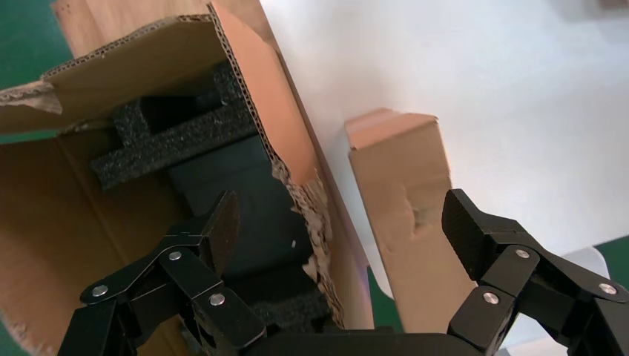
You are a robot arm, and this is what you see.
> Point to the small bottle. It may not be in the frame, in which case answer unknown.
unknown
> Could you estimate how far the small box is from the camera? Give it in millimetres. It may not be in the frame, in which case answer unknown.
~181 mm.
